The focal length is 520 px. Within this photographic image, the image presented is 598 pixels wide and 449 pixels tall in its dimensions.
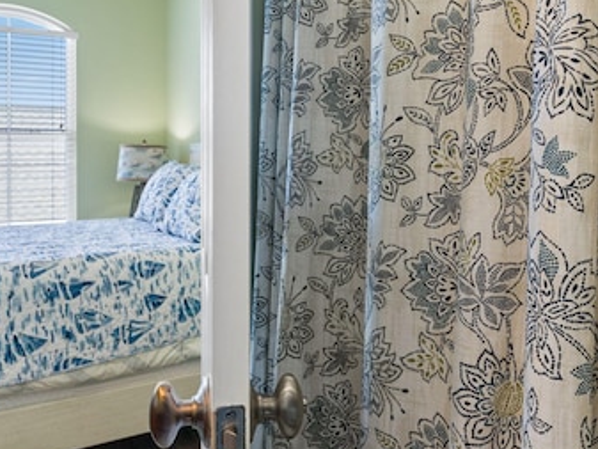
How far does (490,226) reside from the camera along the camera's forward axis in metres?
0.81

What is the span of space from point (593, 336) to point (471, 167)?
285 mm

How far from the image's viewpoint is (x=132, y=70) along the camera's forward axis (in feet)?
13.7

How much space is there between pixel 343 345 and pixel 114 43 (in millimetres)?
3778

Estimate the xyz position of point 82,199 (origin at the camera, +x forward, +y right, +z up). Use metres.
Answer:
(4.10, -1.78, 0.21)

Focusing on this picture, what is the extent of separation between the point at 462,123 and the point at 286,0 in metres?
0.53

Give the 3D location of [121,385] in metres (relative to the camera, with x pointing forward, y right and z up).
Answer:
(2.14, -0.73, -0.65)

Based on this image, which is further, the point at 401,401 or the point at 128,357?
the point at 128,357

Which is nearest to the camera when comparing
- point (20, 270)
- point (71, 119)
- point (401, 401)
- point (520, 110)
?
point (520, 110)

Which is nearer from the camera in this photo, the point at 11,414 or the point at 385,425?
the point at 385,425

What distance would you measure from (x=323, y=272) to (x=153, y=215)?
7.32ft

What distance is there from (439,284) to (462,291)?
0.08 m

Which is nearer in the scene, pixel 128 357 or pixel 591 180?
pixel 591 180

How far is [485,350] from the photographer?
0.83 m

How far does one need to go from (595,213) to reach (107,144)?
4.07 m

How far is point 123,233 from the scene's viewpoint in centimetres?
278

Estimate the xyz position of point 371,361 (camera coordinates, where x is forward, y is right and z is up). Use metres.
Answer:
(0.98, 0.13, -0.24)

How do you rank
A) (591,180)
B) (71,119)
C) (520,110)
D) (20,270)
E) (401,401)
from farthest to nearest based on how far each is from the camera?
(71,119), (20,270), (401,401), (520,110), (591,180)

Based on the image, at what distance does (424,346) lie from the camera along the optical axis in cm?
95

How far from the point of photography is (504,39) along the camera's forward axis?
785 millimetres

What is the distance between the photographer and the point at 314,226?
3.70 feet

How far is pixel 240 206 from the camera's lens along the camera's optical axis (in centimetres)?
57

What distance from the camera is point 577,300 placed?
0.67 meters
